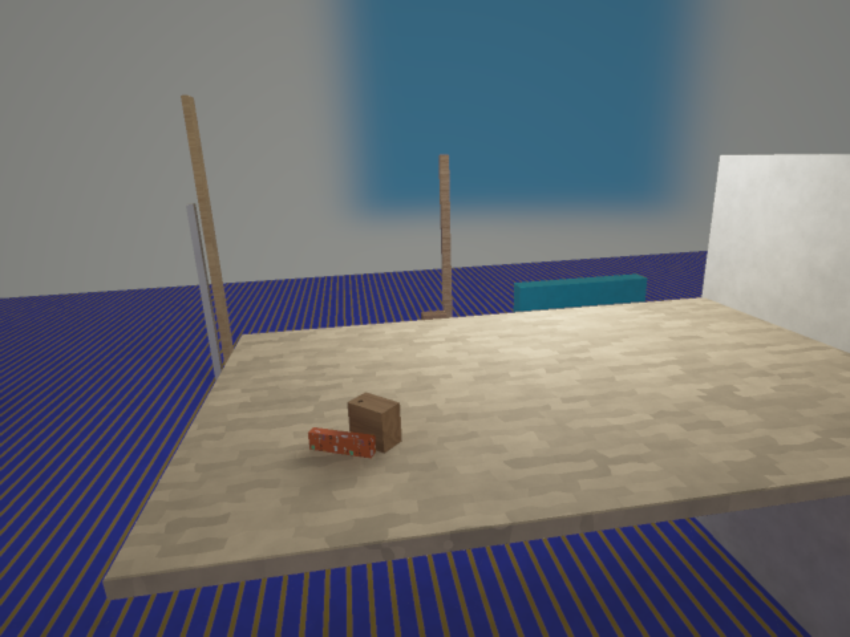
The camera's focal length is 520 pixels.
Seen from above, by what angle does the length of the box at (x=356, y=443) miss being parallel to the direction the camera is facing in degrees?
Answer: 72
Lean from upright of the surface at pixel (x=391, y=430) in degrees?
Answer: 0
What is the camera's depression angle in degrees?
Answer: 17
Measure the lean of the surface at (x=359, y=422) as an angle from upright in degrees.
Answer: 0
